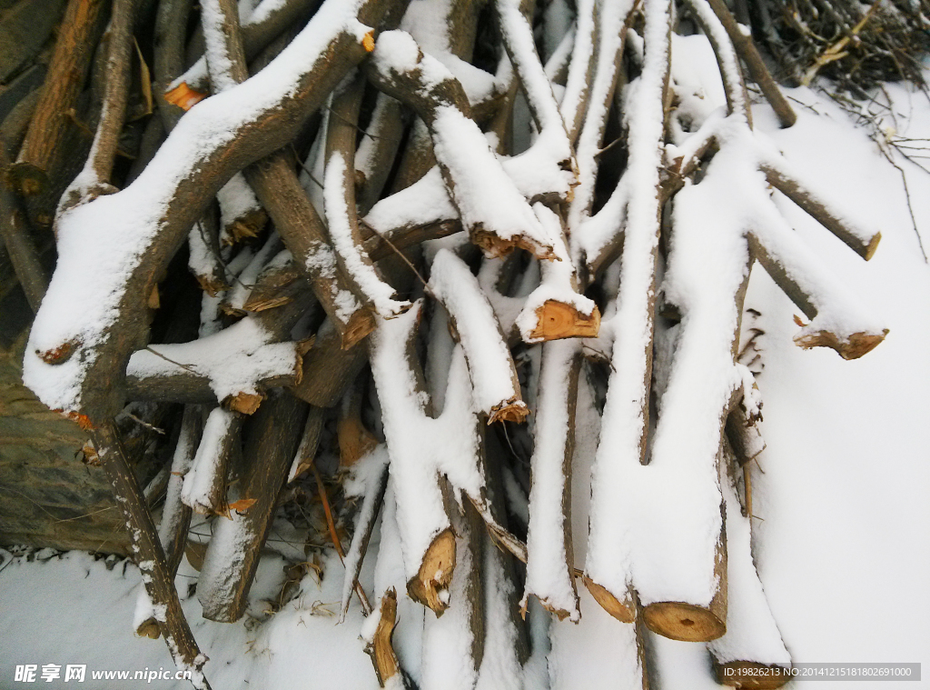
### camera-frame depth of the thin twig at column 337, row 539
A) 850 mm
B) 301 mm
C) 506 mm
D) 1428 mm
A)

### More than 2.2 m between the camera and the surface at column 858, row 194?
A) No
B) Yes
A)

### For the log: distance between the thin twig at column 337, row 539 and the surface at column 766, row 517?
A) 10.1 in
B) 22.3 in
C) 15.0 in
B)

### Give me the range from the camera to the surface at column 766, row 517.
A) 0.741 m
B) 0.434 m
A)

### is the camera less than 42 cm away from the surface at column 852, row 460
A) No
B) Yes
A)

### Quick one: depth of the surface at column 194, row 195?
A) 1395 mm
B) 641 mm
B)

